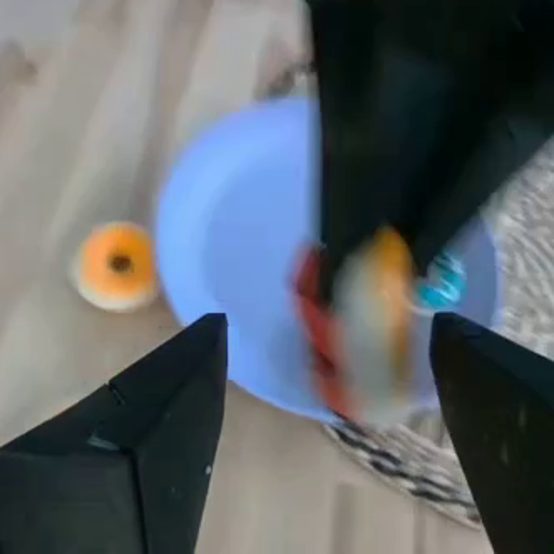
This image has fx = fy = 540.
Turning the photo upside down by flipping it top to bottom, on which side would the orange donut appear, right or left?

Left

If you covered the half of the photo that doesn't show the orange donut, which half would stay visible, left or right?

Left

